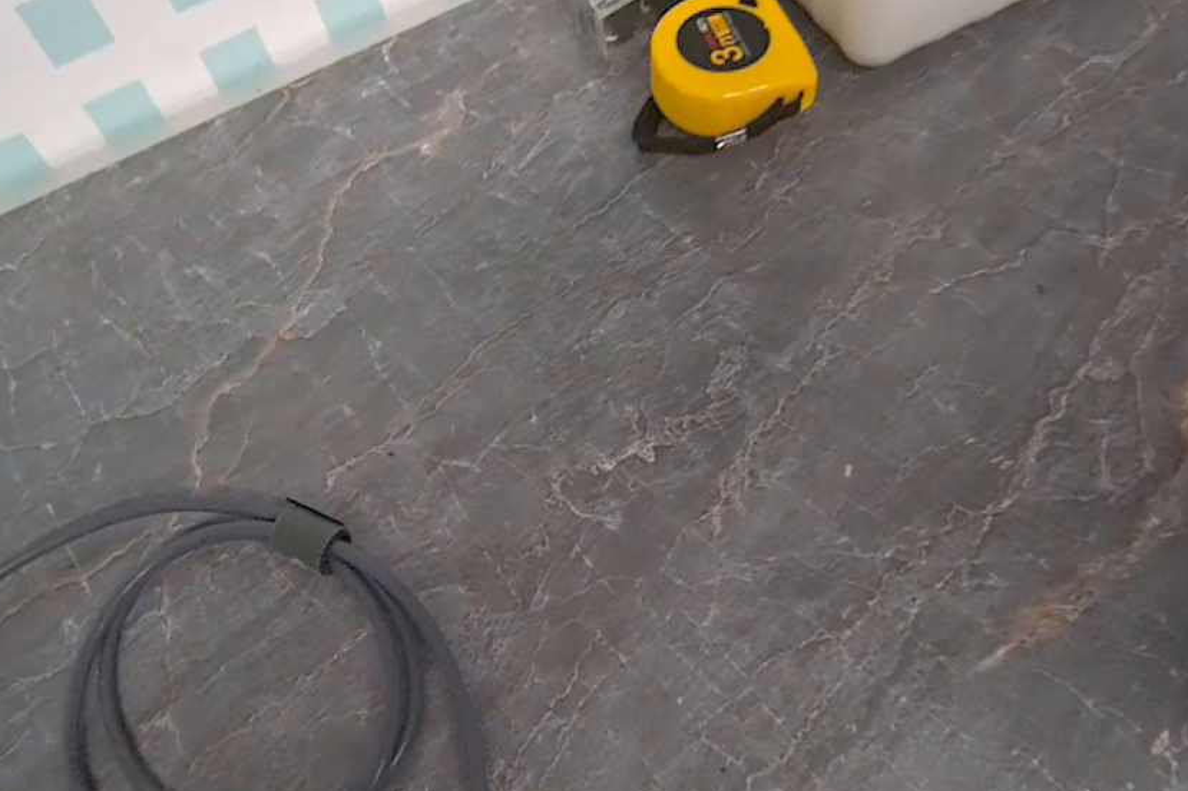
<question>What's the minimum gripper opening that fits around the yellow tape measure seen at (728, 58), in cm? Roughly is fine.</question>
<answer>Probably around 6 centimeters.</answer>
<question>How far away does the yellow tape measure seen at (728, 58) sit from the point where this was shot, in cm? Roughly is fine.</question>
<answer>36 centimeters.</answer>
